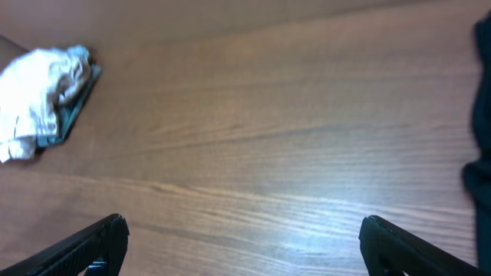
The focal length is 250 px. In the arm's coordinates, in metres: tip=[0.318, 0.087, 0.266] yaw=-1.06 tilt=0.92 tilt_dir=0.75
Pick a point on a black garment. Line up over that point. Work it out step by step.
Black garment: pixel (476, 172)
Going straight down, the gripper lands at: (305, 250)
Error right in the image ~ 0.210 m
Error up in the image ~ 0.083 m
Image right, in the arm's axes = (cos(yaw), sin(yaw)) = (cos(-1.06), sin(-1.06)) = (0.489, -0.872)
Image up, in the arm's axes = (-sin(yaw), cos(yaw)) = (0.872, 0.489)
Move = error right * image right + error up * image up = 0.210 * (0.489, -0.872) + 0.083 * (0.872, 0.489) = (0.175, -0.143) m
New position = tip + move = (0.318, 0.087) + (0.175, -0.143) = (0.493, -0.056) m
Length of the move = sqrt(0.175**2 + (-0.143)**2) = 0.226 m
Already lined up (within 0.02 m)? 0.226 >= 0.02, so no
